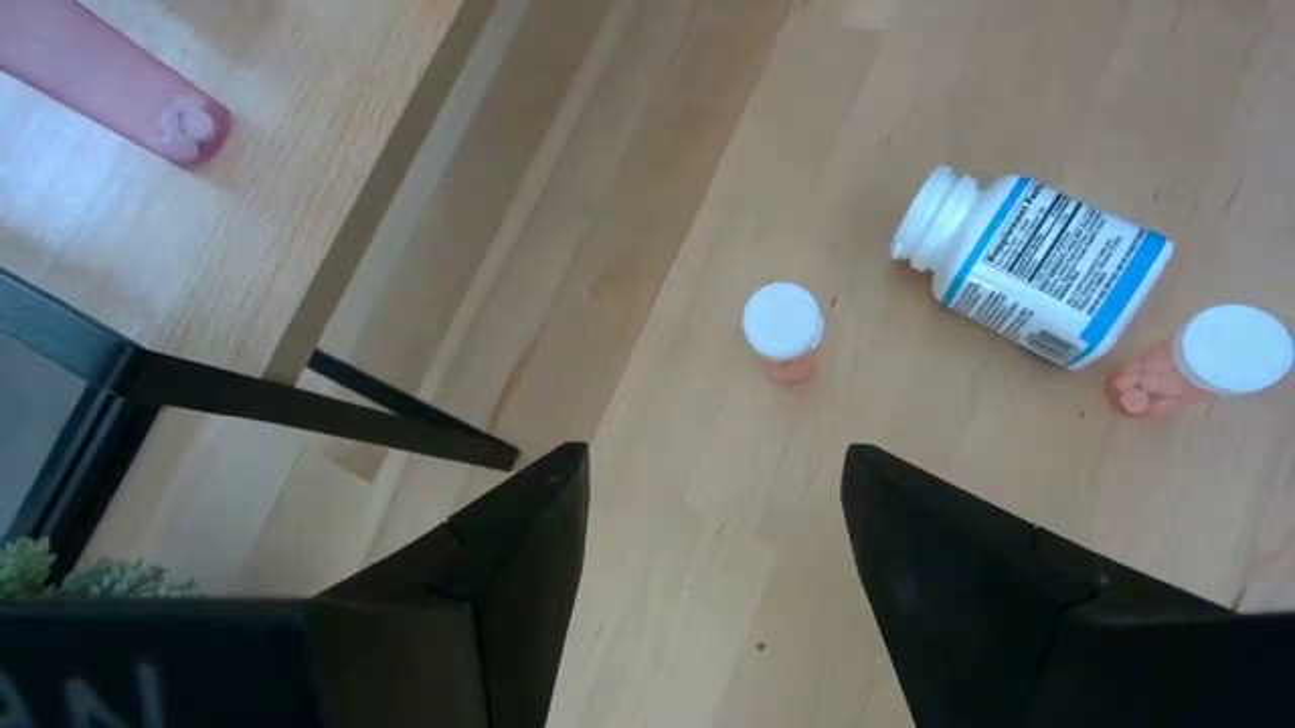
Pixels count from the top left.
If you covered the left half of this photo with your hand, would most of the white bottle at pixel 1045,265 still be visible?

yes

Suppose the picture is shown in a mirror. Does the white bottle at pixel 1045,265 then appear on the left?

yes

